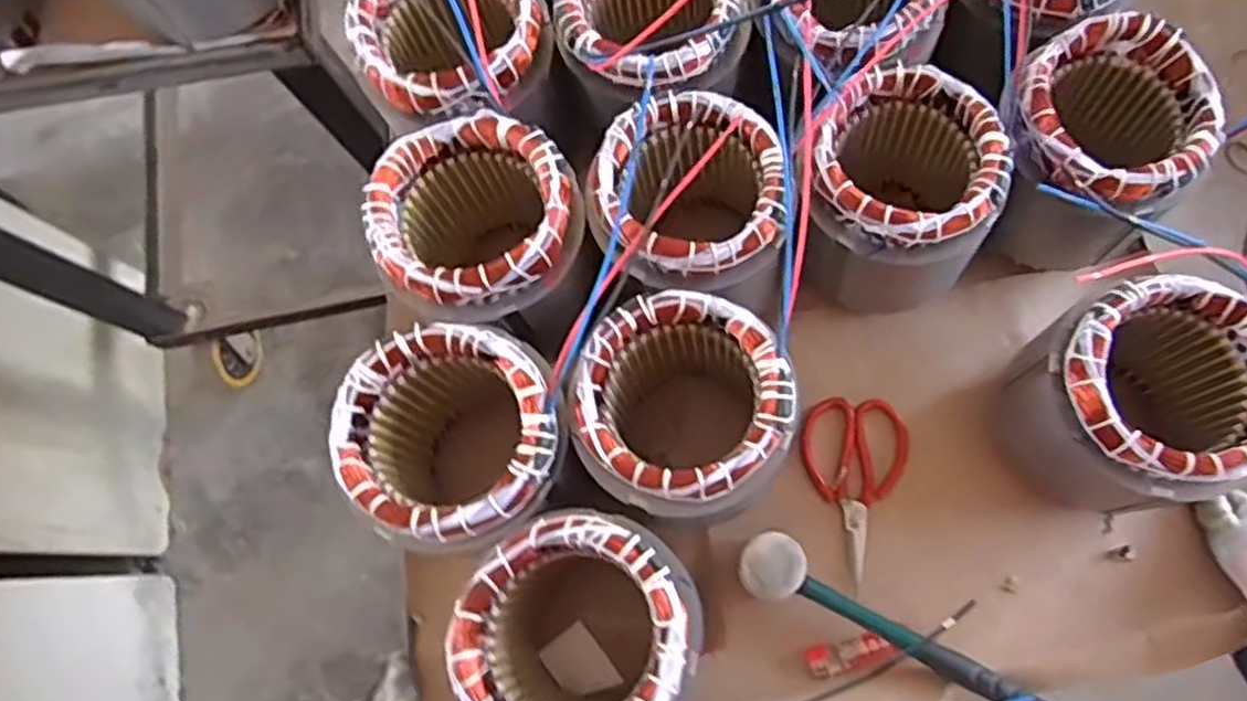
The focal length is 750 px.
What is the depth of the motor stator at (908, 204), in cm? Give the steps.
Endpoints: (905, 66), (905, 310)
Physical size ≈ 19.7 cm
Size in the image = 310 - 66 = 244 px
Distance from the camera = focal length · physical size / size in the image = 750 · 19.7 / 244 = 60.6 cm
